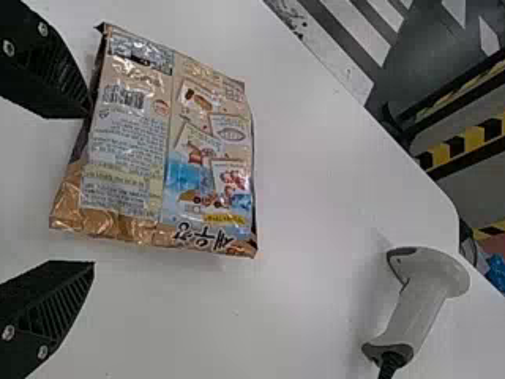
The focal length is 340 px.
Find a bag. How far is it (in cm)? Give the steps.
Pixel: (164, 149)
Endpoints: (88, 127), (253, 172)
Apparent size = √((253 - 88)² + (172 - 127)²) = 171 px
Real size ≈ 14.9 cm
Distance = focal length · real size / apparent size = 340 · 14.9 / 171 = 29.6 cm
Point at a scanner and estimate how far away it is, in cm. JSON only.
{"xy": [420, 303], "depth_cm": 35.4}
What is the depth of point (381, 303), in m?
0.41
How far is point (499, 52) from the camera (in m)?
2.00
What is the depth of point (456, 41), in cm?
464.3
